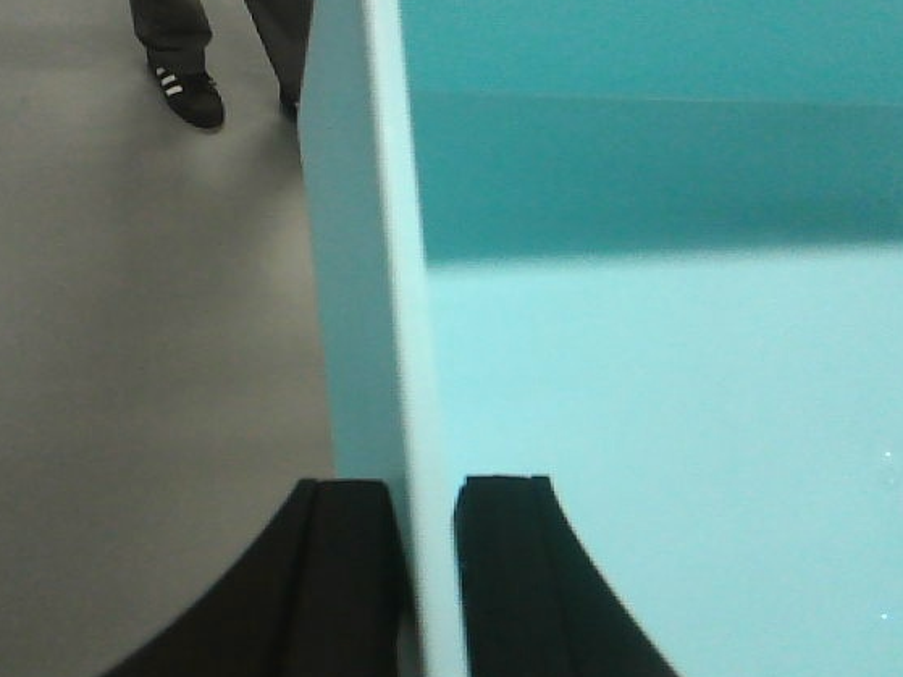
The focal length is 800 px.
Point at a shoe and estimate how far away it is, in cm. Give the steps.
Pixel: (193, 97)
Edges: (168, 104), (212, 81)
Apparent span = sqrt((212 - 168)^2 + (104 - 81)^2) = 50 px
Real span ≈ 10.2 cm
Distance = focal length * real span / apparent span = 800 * 10.2 / 50 = 163.2 cm
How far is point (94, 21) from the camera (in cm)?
171.7
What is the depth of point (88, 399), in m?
1.314
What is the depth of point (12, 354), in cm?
132.7
